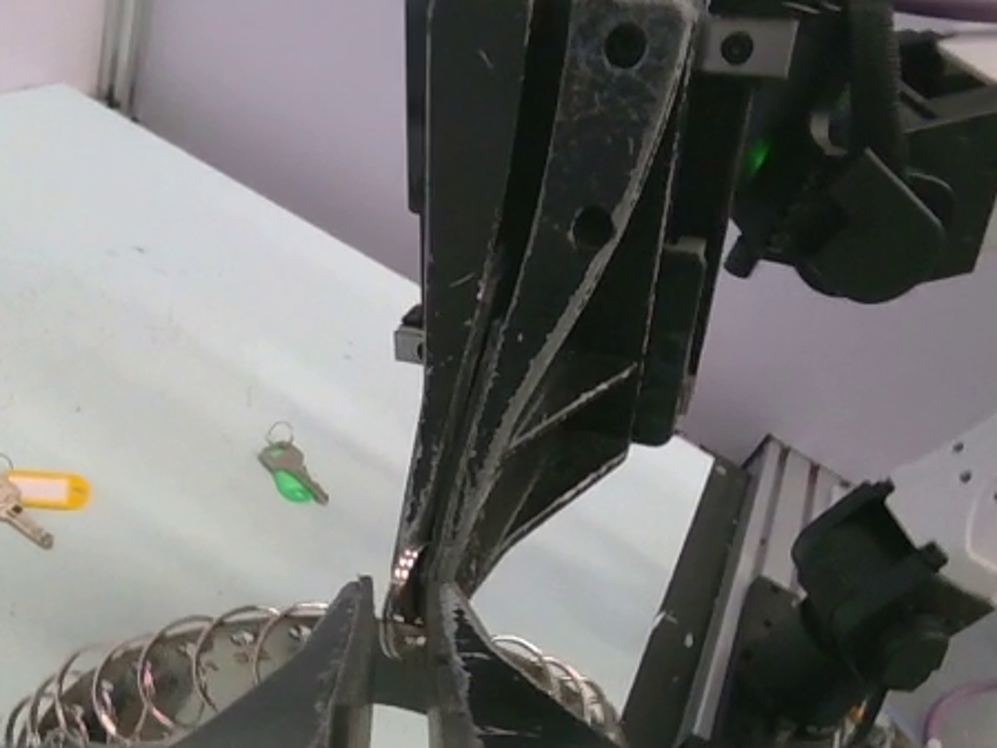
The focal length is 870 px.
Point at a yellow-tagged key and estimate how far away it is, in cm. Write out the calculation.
Location: (52, 491)
Edges: (18, 488), (89, 493)
Apparent size = sqrt((89 - 18)^2 + (493 - 488)^2) = 71 px
Actual size: about 3.6 cm
Depth = focal length * actual size / apparent size = 870 * 3.6 / 71 = 44.1 cm
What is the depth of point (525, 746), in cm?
8.1
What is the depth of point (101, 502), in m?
0.475
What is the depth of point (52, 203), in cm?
66.9
